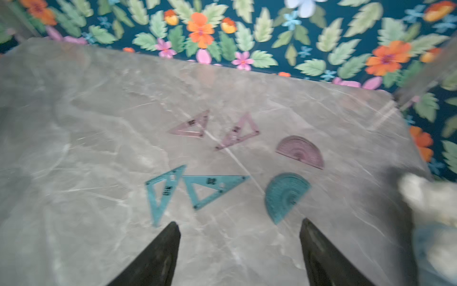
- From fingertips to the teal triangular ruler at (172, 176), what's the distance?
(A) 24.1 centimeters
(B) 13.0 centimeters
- A
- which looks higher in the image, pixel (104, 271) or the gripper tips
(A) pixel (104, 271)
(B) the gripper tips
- B
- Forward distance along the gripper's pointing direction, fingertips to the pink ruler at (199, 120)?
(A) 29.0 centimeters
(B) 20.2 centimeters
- A
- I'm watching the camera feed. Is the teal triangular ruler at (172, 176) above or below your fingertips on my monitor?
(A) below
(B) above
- B
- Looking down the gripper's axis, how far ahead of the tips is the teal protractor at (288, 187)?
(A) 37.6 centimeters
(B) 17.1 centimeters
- B
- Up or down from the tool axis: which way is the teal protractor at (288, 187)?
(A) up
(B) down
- B
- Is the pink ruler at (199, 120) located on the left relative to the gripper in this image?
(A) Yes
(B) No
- A
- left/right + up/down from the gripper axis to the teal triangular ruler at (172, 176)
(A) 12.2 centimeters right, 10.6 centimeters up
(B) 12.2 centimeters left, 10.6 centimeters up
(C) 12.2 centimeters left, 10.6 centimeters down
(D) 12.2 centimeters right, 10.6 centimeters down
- C
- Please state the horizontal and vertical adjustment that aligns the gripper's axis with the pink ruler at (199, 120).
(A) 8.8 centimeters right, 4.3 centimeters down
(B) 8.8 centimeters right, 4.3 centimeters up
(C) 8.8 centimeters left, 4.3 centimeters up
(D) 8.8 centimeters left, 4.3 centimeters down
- D
